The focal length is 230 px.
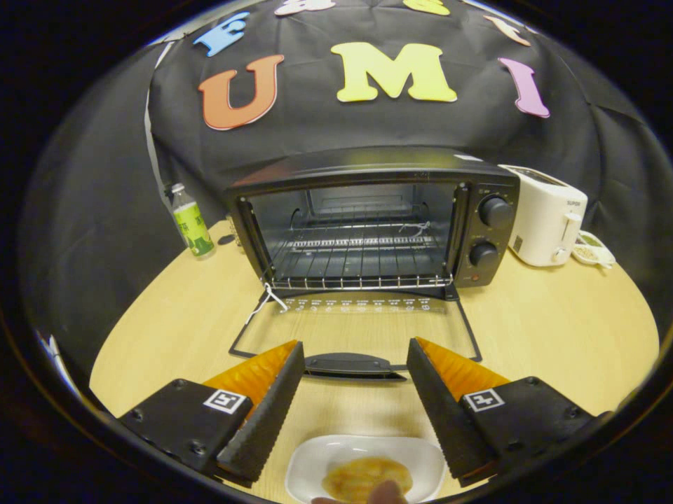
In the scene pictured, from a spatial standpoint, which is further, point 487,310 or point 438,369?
point 487,310

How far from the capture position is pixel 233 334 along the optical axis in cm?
27.6

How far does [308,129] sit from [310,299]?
508 mm

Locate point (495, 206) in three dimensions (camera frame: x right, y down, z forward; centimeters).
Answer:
(16.3, -5.7, 18.7)

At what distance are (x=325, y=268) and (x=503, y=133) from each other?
2.248 ft

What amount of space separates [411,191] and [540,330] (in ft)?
1.220

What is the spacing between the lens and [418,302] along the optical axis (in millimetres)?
288

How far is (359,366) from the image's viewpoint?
173 mm

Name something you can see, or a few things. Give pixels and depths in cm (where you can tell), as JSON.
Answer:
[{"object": "food", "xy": [366, 477]}, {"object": "wooden table", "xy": [183, 316], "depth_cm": 31.4}, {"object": "white toaster", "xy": [545, 213], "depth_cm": 22.8}, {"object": "green bottle", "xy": [192, 224], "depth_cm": 42.1}, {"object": "white plate", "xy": [330, 455]}]

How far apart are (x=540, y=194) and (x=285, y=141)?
61.4 cm

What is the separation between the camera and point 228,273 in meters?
0.414

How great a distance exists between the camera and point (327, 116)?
506mm

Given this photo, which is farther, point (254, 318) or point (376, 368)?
point (254, 318)

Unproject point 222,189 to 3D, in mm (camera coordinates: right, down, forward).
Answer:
(-379, -236, 647)

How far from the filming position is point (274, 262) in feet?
1.027

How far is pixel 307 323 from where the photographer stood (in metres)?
0.286

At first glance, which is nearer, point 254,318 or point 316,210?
point 254,318

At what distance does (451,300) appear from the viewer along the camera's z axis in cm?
26.5
